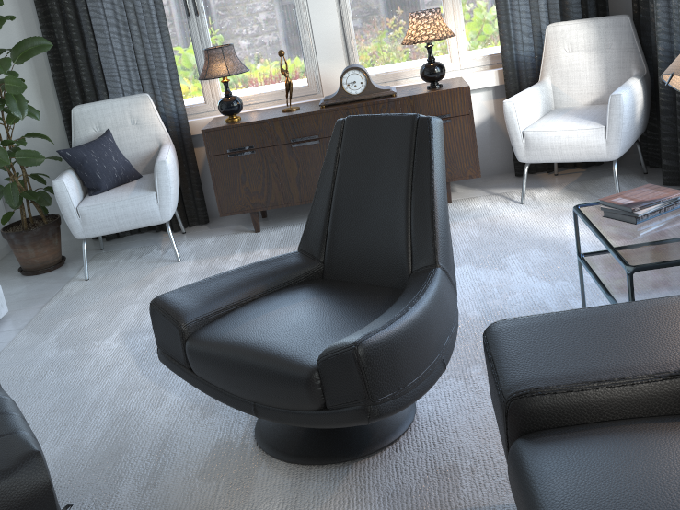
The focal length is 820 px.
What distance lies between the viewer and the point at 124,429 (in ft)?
8.48

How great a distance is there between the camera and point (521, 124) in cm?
397

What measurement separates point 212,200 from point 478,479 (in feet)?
10.2

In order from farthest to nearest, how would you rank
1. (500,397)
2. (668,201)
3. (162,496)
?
(668,201), (162,496), (500,397)

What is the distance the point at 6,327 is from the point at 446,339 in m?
2.33

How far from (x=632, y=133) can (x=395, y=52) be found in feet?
4.60

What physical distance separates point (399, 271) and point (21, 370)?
1637mm

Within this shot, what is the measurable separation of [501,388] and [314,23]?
3243 millimetres

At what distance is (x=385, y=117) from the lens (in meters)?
2.45

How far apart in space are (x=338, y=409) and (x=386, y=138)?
0.87m

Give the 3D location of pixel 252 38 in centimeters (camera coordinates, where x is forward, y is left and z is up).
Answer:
(453, 49, 122)

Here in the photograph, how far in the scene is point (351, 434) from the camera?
227 centimetres

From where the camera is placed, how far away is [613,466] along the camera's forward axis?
142 centimetres

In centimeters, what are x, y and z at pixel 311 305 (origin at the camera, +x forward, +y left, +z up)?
(233, 8, -14)

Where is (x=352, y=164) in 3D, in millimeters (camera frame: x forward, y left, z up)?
(2507, -40, 280)

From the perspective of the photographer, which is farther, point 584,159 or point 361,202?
point 584,159

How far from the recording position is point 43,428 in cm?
268

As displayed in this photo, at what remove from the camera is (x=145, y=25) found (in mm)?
4380

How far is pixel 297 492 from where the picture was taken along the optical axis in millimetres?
2128

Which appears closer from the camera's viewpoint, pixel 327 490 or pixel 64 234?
pixel 327 490

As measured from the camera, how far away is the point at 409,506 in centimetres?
200

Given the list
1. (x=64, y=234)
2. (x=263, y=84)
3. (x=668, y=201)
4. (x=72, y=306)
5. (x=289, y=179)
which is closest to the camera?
(x=668, y=201)
